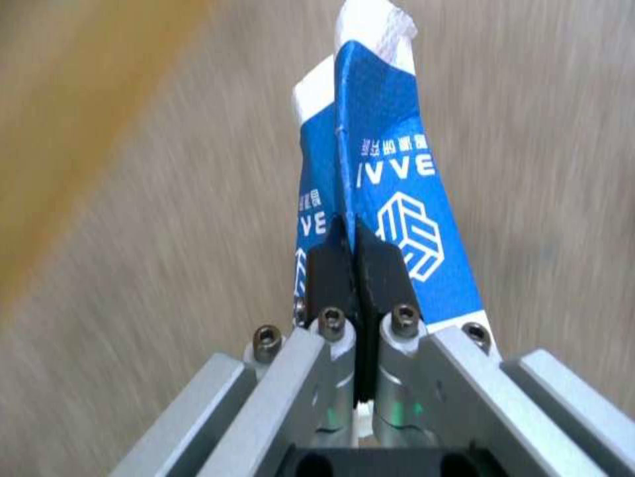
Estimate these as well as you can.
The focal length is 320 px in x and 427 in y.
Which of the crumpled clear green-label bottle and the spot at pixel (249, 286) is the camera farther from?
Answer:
I don't see a crumpled clear green-label bottle.
Range to the spot at pixel (493, 175) in cm? Roughly is fine.
Answer:
24 centimeters.
In terms of distance from the camera, by what margin does the spot at pixel (611, 290) exceed the creased blue-white carton @ (390, 199) in cm? Roughly is fine.
Answer:
4 centimeters.
